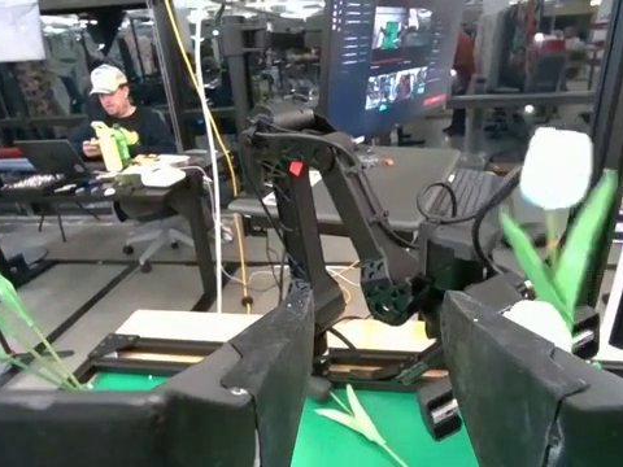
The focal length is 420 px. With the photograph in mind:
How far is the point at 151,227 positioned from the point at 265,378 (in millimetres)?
3300

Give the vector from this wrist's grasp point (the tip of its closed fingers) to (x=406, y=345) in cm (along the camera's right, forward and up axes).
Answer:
(14.3, 58.7, -16.9)

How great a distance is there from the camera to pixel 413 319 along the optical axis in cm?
76.6

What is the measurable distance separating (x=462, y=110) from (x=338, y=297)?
3260 millimetres

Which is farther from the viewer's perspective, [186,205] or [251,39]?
[186,205]

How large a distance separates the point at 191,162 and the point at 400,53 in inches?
58.73

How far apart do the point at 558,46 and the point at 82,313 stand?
3.654m

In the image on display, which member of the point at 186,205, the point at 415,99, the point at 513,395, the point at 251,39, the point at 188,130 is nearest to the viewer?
the point at 513,395

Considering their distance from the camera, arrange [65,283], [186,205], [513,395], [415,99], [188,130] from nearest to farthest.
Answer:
[513,395], [415,99], [186,205], [65,283], [188,130]

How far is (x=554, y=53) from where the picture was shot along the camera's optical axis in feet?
9.872

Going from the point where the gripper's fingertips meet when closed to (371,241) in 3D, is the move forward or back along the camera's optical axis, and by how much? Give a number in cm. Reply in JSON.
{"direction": "forward", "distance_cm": 36.2}

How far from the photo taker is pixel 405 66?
97.1 cm

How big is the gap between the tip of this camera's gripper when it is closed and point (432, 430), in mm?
296

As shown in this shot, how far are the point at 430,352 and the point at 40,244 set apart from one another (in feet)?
11.273

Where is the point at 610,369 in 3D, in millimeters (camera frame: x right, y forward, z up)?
(441, 581, -200)

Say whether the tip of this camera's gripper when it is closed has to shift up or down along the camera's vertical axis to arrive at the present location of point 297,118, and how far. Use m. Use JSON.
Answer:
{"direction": "up", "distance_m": 0.160}

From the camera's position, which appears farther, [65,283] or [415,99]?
[65,283]

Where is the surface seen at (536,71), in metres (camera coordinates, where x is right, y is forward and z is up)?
(1.735, 3.110, 1.246)

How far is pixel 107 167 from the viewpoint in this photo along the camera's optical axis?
7.310ft

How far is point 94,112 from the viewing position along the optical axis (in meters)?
2.687

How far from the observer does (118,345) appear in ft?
2.449

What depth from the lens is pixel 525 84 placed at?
3175 mm

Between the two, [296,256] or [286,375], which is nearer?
[286,375]

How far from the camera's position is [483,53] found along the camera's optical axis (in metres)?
3.212

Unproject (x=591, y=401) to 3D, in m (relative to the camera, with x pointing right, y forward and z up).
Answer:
(0.038, 0.054, -0.023)

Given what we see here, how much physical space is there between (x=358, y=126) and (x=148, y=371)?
0.618m

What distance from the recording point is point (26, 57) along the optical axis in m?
2.876
